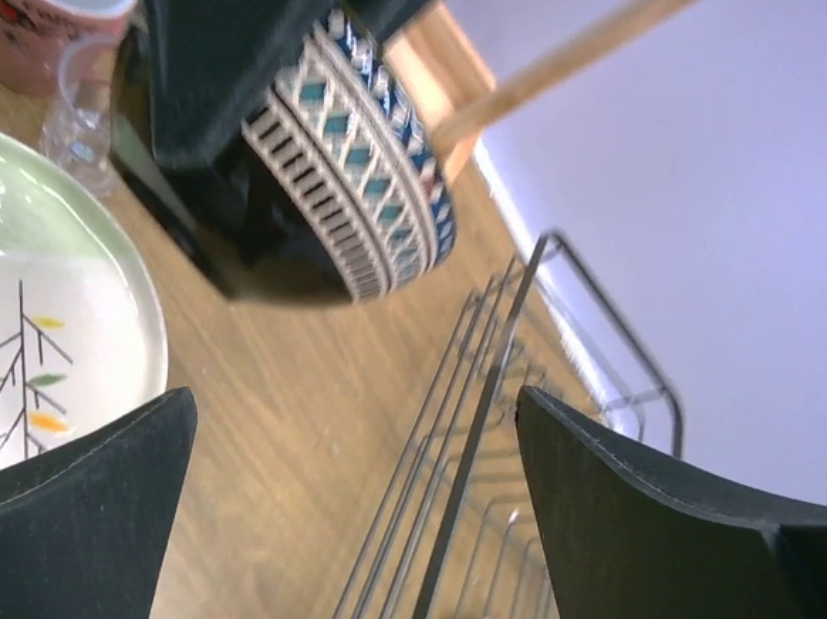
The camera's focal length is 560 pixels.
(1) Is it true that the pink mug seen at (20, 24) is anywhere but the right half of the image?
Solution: yes
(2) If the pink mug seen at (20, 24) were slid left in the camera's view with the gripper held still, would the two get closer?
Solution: no
